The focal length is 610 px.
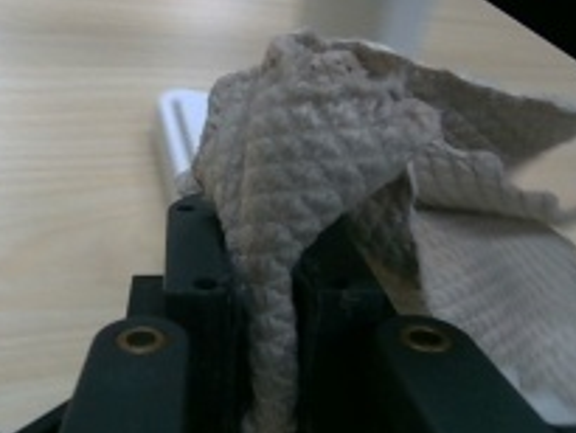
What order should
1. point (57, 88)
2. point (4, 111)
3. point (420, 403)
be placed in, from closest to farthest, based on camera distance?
1. point (420, 403)
2. point (4, 111)
3. point (57, 88)

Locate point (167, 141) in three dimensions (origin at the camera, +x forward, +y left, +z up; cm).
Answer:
(23.9, 4.9, 3.0)

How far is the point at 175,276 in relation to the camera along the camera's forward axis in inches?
3.07

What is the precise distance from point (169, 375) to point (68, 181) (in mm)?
182

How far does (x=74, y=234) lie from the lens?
20.8 centimetres

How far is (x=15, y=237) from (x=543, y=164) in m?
0.301

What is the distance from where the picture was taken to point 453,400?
6.4 centimetres

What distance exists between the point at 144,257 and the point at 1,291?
2.00 inches

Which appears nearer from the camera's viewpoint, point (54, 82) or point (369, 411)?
point (369, 411)

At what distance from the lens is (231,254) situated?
8.7cm

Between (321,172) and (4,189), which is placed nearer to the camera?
(321,172)

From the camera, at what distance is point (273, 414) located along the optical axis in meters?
0.084

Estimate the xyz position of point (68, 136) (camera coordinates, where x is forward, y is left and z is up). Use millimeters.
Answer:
(248, 93, 34)

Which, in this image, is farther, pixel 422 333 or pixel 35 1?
pixel 35 1

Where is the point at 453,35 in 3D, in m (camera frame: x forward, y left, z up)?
(0.507, -0.130, 0.145)

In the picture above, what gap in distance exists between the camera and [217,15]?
0.392 meters

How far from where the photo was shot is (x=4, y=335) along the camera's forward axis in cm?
16.8

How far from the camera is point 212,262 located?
0.270 feet

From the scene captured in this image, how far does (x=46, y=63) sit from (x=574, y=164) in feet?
1.016

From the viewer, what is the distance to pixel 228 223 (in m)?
0.091

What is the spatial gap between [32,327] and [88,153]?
9.2 cm

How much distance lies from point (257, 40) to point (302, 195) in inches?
12.50

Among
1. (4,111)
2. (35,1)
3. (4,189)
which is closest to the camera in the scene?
(4,189)
